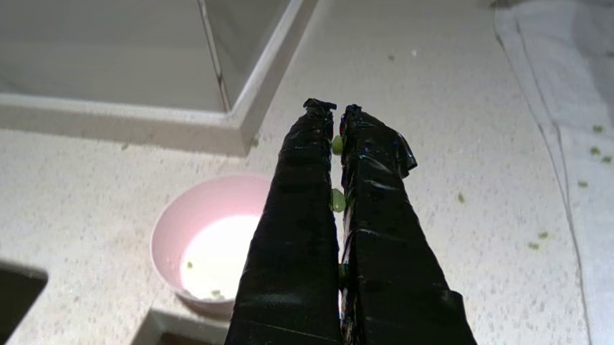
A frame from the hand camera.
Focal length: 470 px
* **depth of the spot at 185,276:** 37.9 cm
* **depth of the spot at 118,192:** 45.2 cm
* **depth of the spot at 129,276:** 38.5 cm
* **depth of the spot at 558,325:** 33.9 cm
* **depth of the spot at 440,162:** 45.2 cm
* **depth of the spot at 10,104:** 50.4 cm
